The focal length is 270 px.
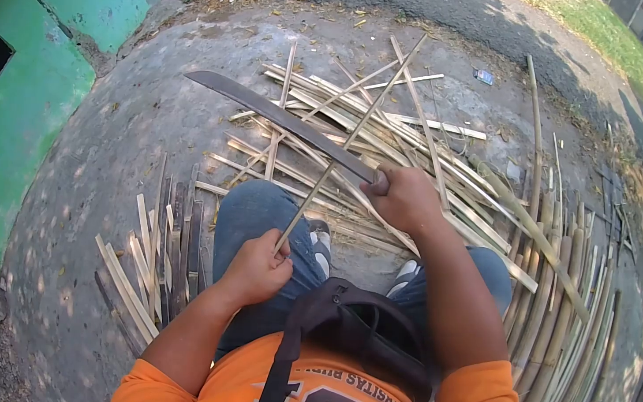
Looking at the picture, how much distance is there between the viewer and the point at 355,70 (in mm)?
1075

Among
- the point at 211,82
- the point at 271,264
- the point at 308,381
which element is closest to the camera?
the point at 308,381

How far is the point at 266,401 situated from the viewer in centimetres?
19.3

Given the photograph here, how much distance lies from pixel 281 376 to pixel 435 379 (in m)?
0.243

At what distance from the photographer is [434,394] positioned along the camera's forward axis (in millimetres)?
297

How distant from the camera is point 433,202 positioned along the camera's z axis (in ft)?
1.196

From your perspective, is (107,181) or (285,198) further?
(107,181)

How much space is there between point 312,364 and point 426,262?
197 mm

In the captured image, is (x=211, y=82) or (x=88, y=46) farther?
(x=88, y=46)

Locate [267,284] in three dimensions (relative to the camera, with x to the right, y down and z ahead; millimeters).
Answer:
(-72, 113, 350)

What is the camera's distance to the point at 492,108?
1.015 metres

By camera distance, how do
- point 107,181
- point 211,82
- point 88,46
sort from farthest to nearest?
1. point 88,46
2. point 107,181
3. point 211,82

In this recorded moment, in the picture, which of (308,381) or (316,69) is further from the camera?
(316,69)

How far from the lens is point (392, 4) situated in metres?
1.225

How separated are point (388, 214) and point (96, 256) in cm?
101.5

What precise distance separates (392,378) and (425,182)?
27.0 cm

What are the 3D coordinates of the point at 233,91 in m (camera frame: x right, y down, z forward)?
(-0.109, -0.142, 0.314)

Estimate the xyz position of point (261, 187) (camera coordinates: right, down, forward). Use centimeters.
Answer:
(-9.8, -2.2, 43.6)

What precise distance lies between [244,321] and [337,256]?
437 mm

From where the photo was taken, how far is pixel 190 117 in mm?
988

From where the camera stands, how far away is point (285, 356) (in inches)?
9.30

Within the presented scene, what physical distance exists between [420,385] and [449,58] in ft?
4.488

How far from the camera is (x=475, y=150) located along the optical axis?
3.036ft
